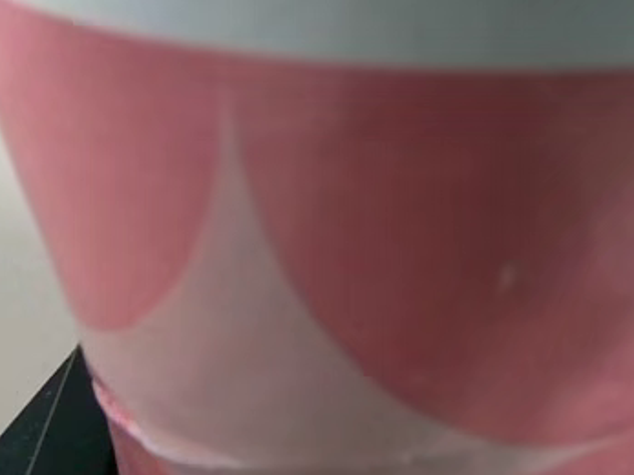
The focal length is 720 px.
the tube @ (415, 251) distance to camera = 5cm
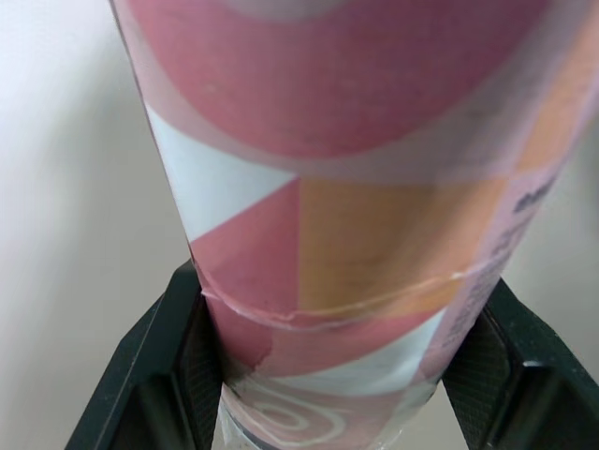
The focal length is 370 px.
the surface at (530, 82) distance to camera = 4cm
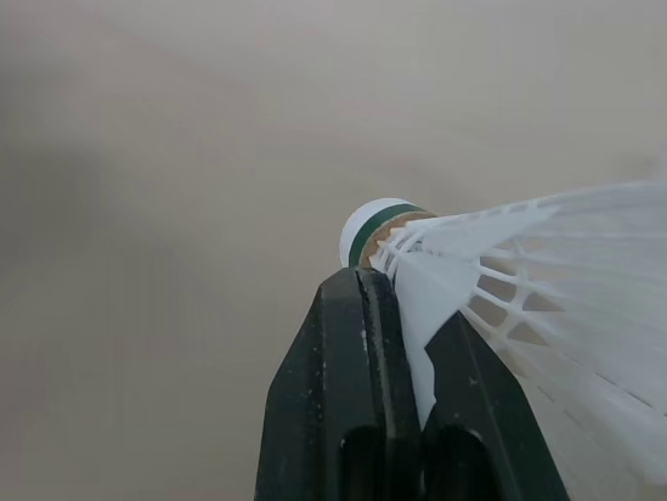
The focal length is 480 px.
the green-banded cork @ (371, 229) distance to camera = 11cm
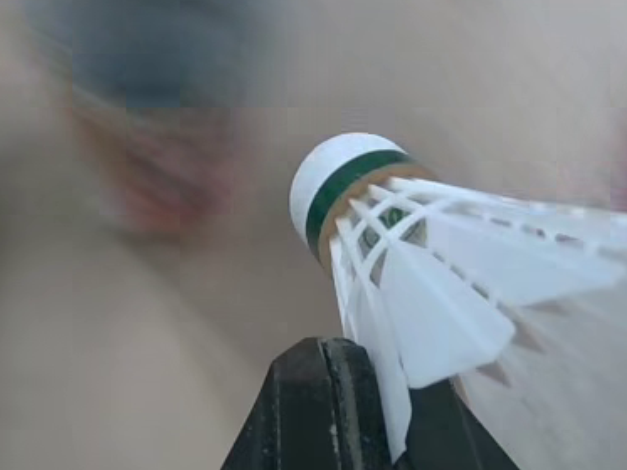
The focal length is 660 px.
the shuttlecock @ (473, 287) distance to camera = 9cm
